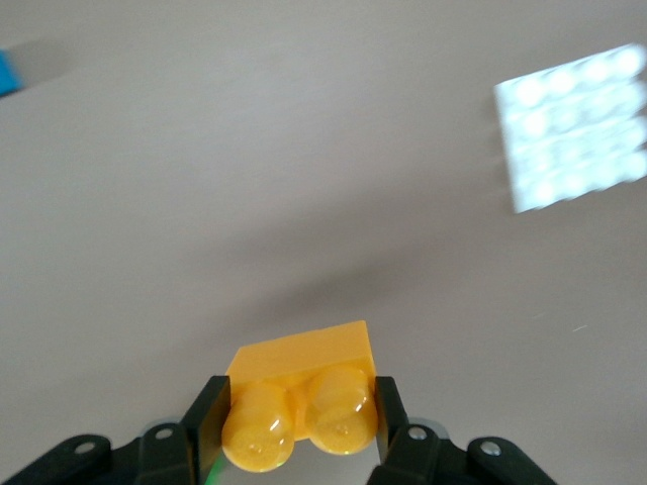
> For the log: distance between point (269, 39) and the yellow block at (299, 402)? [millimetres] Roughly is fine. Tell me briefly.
About 319 millimeters, straight-line.
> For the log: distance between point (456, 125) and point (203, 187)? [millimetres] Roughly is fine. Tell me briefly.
About 249 millimeters, straight-line.
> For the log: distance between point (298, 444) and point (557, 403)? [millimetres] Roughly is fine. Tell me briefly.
About 305 millimeters, straight-line.
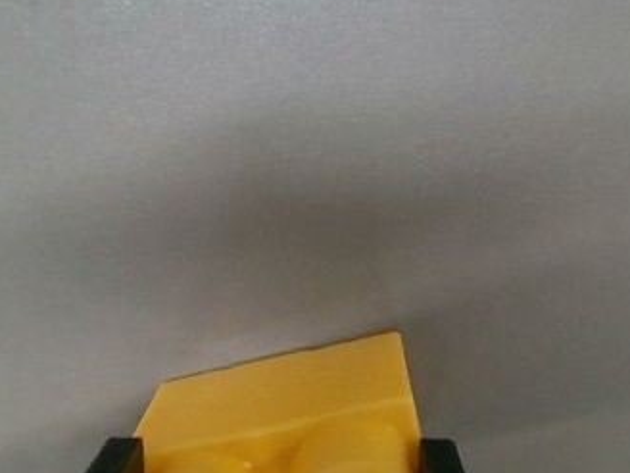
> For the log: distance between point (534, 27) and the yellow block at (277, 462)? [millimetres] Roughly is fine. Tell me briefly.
About 110 millimeters, straight-line.
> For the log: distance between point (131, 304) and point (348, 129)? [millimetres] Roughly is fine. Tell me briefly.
About 68 millimeters, straight-line.
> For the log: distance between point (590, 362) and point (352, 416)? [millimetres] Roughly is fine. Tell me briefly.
About 70 millimeters, straight-line.
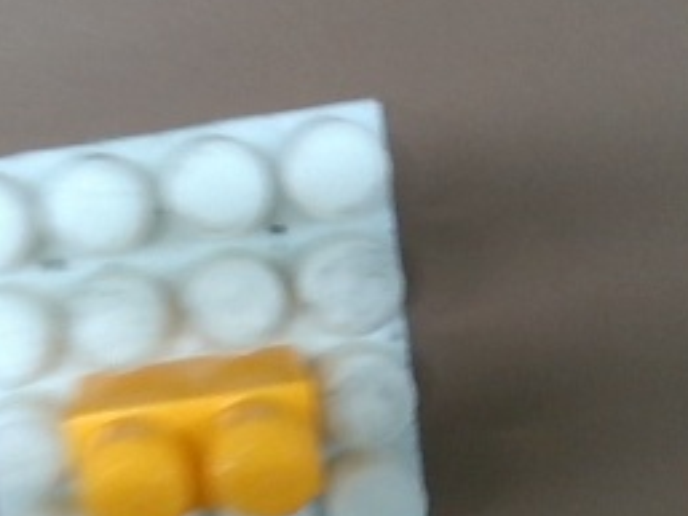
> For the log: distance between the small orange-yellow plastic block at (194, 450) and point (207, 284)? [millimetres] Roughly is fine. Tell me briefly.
About 45 millimeters, straight-line.
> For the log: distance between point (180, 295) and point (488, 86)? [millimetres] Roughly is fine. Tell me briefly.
About 102 millimeters, straight-line.
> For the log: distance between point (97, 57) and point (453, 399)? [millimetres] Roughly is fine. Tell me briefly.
About 141 millimeters, straight-line.
